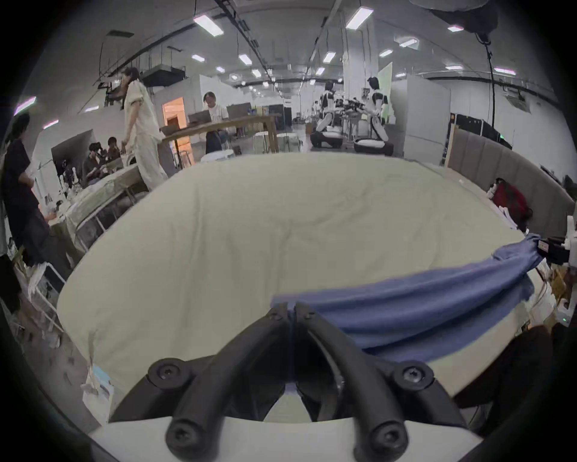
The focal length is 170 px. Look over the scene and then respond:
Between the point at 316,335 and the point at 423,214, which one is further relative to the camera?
the point at 423,214

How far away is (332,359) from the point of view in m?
0.065

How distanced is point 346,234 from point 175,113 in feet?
25.498

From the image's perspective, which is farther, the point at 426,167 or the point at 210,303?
the point at 426,167

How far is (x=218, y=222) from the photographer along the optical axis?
1.308 ft

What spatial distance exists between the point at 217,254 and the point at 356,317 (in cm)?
26.6

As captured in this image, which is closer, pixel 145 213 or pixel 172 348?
pixel 172 348

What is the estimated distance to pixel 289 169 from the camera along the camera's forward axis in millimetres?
700

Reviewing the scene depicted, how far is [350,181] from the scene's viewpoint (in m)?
0.581

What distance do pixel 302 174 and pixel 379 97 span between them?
8.981 ft

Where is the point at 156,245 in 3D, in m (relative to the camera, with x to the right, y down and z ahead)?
(-0.321, 0.033, 0.335)

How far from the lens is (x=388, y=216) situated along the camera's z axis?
1.282 ft

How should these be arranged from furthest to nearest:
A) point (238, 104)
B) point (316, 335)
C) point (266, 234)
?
point (238, 104) → point (266, 234) → point (316, 335)

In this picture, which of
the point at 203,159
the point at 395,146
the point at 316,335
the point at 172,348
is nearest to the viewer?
the point at 316,335

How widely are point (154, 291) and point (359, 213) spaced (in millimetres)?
476

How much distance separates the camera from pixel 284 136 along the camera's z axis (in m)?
2.149

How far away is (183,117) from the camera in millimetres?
4816

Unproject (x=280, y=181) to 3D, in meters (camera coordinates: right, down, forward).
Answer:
(-0.031, -0.177, 0.590)

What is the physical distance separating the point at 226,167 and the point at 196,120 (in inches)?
59.56

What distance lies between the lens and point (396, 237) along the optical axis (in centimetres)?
32.6

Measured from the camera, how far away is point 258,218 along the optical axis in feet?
1.315

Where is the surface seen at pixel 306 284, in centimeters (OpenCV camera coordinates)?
(2.6, 8.0, 25.2)

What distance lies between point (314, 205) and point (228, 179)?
408 mm
